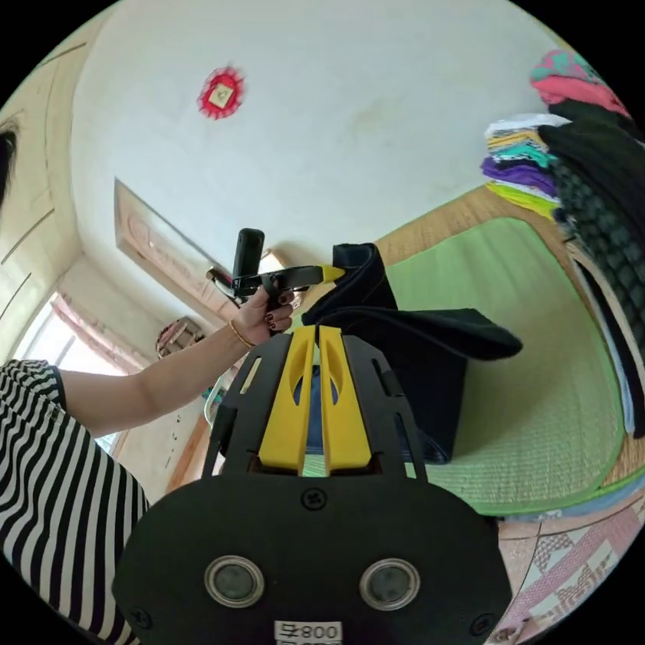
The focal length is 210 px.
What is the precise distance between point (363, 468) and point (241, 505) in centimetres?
3.8

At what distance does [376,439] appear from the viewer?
0.209 ft

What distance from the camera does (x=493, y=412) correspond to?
0.268 meters

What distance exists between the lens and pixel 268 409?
0.234 feet

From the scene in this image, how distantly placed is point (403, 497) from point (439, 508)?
0.011 metres

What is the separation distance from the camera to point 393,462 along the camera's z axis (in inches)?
2.24

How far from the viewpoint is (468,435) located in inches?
10.86

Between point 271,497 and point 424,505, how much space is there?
40 millimetres

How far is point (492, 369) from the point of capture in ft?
1.021

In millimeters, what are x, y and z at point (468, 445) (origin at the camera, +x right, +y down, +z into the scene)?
(238, 192, 266)

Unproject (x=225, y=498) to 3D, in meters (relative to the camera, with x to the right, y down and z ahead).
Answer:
(-0.024, 0.044, 0.039)

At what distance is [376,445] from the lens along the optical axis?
0.062m

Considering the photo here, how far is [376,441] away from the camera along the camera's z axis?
0.207 feet

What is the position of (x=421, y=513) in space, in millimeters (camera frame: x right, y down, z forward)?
(26, 48, 38)

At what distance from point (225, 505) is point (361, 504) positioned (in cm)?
3.4

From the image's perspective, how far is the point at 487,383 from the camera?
304 mm
